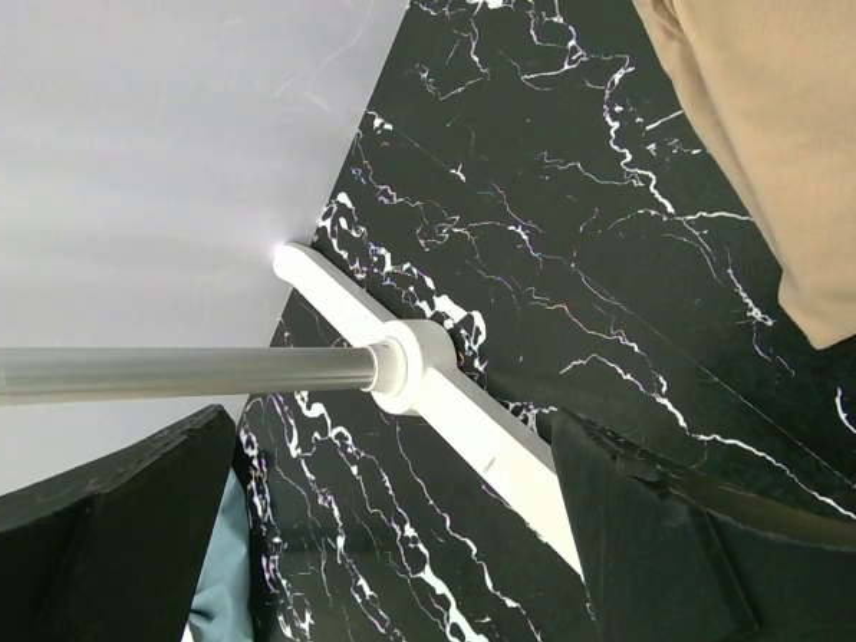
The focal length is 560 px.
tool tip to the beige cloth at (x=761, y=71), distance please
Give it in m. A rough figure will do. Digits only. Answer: 0.17
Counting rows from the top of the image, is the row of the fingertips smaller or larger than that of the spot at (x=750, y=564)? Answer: smaller
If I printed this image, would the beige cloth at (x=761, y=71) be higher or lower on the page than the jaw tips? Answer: higher
